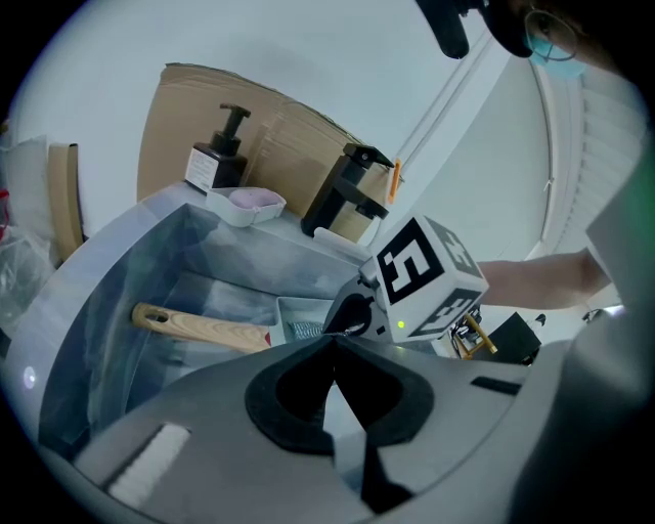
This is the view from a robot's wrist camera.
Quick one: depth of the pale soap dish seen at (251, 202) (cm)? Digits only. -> 19.6
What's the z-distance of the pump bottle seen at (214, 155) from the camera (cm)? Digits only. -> 16.2
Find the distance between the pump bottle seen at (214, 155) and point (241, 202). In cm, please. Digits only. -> 8.4
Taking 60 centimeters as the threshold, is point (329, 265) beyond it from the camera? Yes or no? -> No.
